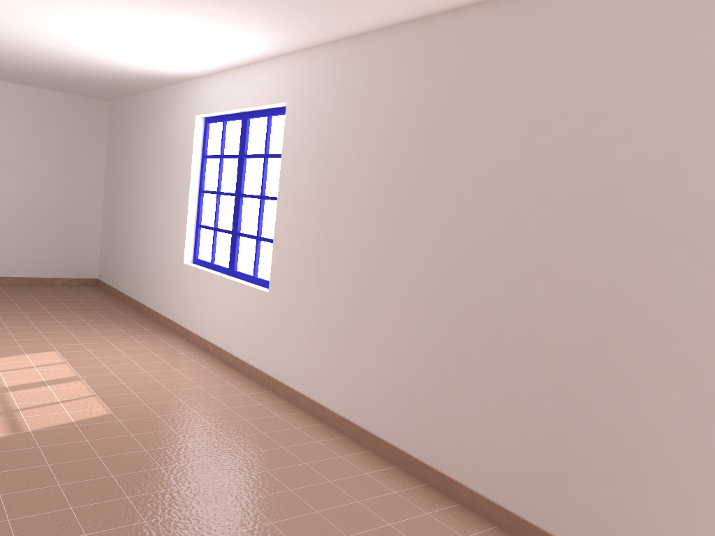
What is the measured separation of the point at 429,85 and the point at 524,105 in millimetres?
677

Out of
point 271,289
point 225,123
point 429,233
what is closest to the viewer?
point 429,233

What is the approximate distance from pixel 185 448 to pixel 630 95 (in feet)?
9.21

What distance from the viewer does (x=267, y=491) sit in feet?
9.87

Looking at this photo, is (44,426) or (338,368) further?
(338,368)

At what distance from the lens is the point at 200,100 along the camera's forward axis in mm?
5881

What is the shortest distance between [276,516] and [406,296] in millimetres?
1342

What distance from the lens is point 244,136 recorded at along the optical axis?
5341mm

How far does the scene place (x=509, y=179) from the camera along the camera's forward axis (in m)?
2.93

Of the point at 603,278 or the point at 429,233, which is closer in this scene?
the point at 603,278

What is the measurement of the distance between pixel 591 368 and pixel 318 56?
282 cm

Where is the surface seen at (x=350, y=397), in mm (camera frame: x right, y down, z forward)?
(-46, 809, 3869)

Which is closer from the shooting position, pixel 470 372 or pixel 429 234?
pixel 470 372

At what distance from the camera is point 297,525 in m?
2.72

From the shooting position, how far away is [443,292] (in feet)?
10.7

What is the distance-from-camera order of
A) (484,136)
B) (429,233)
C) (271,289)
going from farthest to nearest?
(271,289)
(429,233)
(484,136)

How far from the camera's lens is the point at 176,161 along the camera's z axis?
20.7 ft

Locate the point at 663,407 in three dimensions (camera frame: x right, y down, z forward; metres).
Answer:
(1.15, 0.52, 2.32)

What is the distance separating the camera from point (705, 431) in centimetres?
220

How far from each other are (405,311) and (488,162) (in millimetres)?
959

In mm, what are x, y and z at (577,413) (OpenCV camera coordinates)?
(925, 614, 2610)

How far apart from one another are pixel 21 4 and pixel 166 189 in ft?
8.67

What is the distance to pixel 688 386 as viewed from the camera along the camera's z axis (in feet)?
7.39
